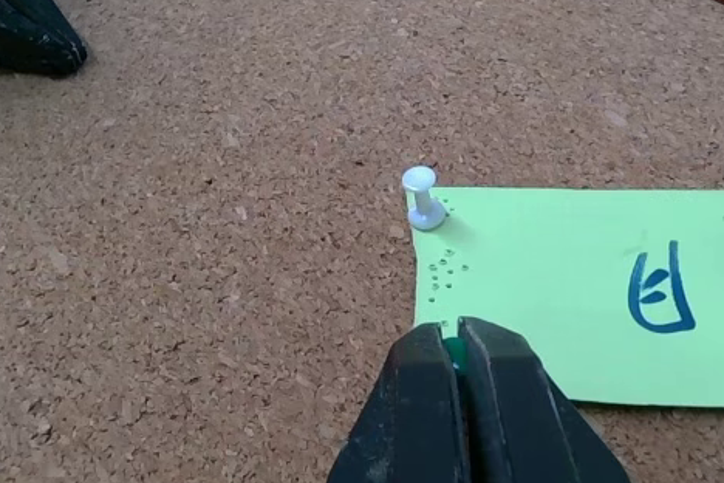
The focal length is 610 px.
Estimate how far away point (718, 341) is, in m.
0.112
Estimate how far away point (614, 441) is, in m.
0.104
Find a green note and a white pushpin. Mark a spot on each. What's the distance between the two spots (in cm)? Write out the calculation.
Green note: pixel (653, 299), depth: about 11.9 cm
White pushpin: pixel (426, 215), depth: about 13.0 cm
Gap across the image: about 4.7 cm
Depth gap = 13.0 - 11.9 = 1.1 cm
Straight-line distance = sqrt(gap across the image^2 + depth gap^2) = sqrt(4.7^2 + 1.1^2) = 4.8 cm
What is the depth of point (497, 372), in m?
0.079
